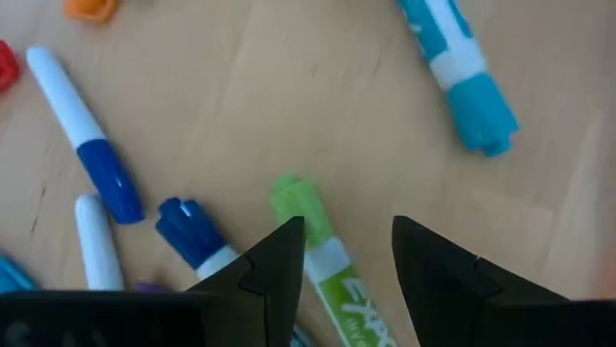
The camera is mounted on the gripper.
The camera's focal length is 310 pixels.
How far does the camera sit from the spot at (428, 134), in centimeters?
It's about 12.2 centimeters away.
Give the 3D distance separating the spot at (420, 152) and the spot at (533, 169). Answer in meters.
About 0.043 meters, straight-line.
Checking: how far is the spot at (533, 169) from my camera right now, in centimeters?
Close to 11.8 centimeters.
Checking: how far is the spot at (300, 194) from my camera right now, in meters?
That's 0.115 meters.
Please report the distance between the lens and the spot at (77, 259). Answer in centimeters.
Looks like 13.1 centimeters.
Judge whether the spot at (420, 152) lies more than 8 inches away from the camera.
no
